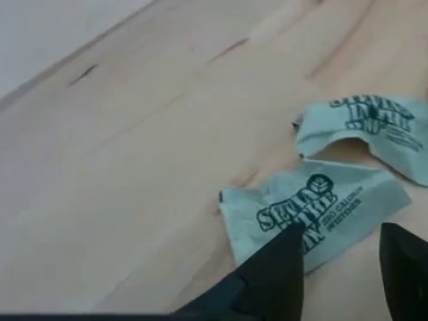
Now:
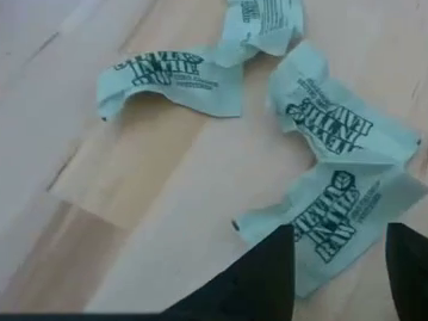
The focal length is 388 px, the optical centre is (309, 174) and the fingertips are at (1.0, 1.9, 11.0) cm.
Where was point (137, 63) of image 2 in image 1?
[355, 105]
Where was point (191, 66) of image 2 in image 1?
[405, 121]
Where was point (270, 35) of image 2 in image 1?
out of view
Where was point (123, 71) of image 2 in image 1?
[338, 109]
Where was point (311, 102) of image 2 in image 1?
out of view
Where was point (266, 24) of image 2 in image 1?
out of view
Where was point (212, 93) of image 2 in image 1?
[418, 156]
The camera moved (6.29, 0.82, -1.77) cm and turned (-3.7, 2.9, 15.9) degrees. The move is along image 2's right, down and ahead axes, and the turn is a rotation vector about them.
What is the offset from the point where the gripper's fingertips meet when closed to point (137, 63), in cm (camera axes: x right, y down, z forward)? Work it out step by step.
Same point in image 1: (355, 105)
Lens distortion: small
With the camera's turn undone = (355, 105) rotated by (3.7, -2.9, -15.9) degrees = (312, 72)
Shift in x = 312 - 137 = 175 px
Pixels from centre = 312 - 309 = 3 px
Depth = (focal length * move right - pixels from centre * move ahead) / shift = (388 * 6.29 - 3 * (-1.77)) / 175 = (2440.52 - (-5.31)) / 175 = 2445.83 / 175 = 14.0 cm
Right of the camera = (x - centre x) * depth / focal length = (137 - 309) * 14.0 / 388 = -6.2 cm
Down from the camera = (y - centre y) * depth / focal length = (63 - 174) * 14.0 / 388 = -4.0 cm
From the fingertips = (right, down, depth) - fingertips = (-6.2, -4.0, 14.0) - (1.0, 1.9, 11.0) = (-7.2, -5.9, 3.0) cm
If I closed now, would that point be between the fingertips? no
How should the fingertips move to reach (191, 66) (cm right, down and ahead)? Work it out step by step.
Same point in image 1: (405, 121)
Lens distortion: small
With the camera's turn undone = (405, 121) rotated by (3.7, -2.9, -15.9) degrees = (364, 74)
Shift in x = 364 - 191 = 173 px
Pixels from centre = 364 - 309 = 55 px
Depth = (focal length * move right - pixels from centre * move ahead) / shift = (388 * 6.29 - 55 * (-1.77)) / 173 = (2440.52 - (-97.35)) / 173 = 2537.87 / 173 = 14.7 cm
Right of the camera = (x - centre x) * depth / focal length = (191 - 309) * 14.7 / 388 = -4.5 cm
Down from the camera = (y - centre y) * depth / focal length = (66 - 174) * 14.7 / 388 = -4.1 cm
From the fingertips = (right, down, depth) - fingertips = (-4.5, -4.1, 14.7) - (1.0, 1.9, 11.0) = (-5.5, -6.0, 3.7) cm
If I closed now, would that point be between the fingertips? no
